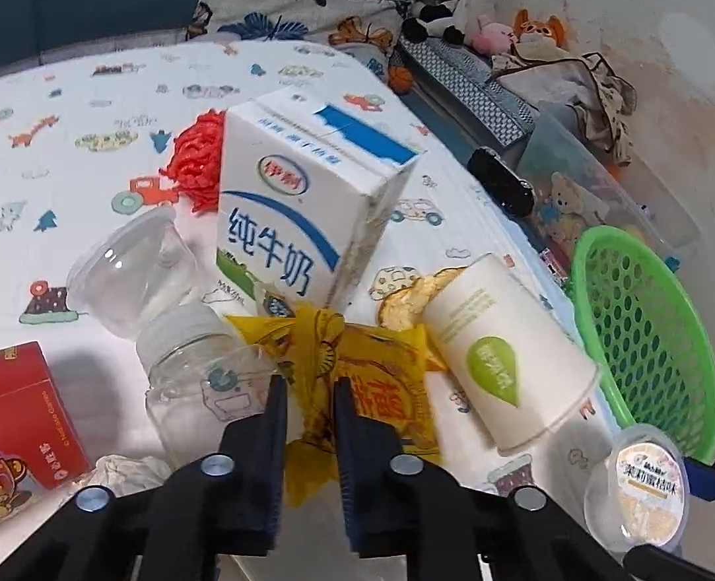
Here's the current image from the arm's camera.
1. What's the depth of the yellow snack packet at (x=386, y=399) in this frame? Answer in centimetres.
14.1 centimetres.
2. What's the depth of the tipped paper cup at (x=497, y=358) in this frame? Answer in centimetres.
17.0 centimetres.
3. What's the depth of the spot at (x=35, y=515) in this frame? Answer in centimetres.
11.2 centimetres.
